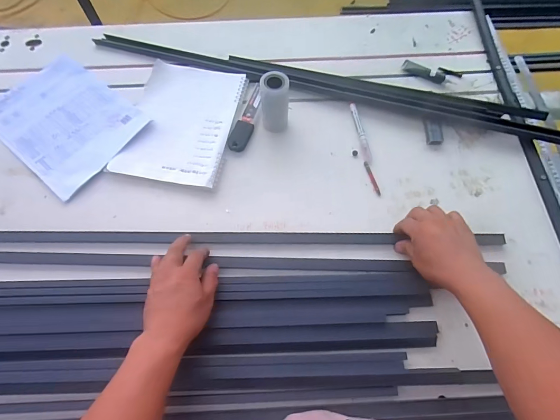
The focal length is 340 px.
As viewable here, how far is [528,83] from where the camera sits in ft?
2.403

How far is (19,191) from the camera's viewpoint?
23.18 inches

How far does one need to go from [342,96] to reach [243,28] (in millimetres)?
296

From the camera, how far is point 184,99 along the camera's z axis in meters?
0.637

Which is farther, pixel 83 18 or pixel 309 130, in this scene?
pixel 83 18

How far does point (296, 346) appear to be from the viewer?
0.503 meters

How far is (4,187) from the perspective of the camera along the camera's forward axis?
1.943 feet

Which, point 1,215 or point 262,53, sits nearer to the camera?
point 1,215

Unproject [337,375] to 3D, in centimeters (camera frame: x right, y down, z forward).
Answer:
(8.3, 23.9, 48.6)

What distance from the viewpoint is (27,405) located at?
778mm

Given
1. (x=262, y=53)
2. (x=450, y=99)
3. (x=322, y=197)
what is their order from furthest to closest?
(x=262, y=53), (x=450, y=99), (x=322, y=197)

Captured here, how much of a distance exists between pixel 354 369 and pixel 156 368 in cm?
27.3

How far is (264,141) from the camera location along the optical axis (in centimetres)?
62.8

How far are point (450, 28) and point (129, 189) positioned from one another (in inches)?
29.07

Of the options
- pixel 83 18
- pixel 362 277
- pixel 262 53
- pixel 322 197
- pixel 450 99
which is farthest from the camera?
pixel 83 18

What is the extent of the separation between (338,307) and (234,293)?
0.161 metres

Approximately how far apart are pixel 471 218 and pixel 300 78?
0.416 metres

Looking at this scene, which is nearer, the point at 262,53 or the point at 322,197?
the point at 322,197

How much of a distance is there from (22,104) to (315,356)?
72.3 centimetres

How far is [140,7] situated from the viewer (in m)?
2.119

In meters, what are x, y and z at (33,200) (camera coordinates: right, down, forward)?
(-0.425, -0.016, 0.582)

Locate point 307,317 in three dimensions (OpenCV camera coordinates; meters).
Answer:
(0.042, 0.165, 0.517)

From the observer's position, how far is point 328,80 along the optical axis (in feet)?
2.252
